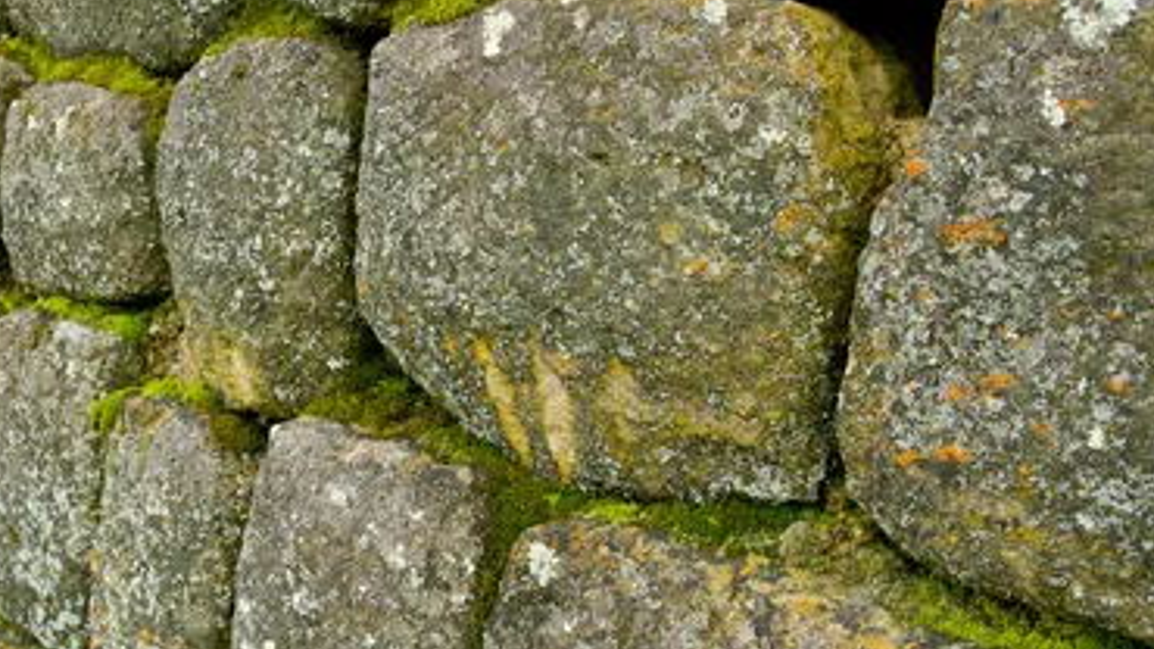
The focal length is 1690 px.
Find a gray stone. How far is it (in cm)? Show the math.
Pixel: (628, 229)
Endpoints: (366, 141), (846, 304)
Span in pixels = sqrt((846 - 366)^2 + (304 - 141)^2) = 507 px
Real span ≈ 36.0 cm
Distance from the camera = focal length * real span / span in pixels = 1690 * 36.0 / 507 = 120.0 cm
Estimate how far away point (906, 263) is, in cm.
106.4
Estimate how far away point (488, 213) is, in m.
1.279
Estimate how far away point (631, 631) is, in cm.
120.1
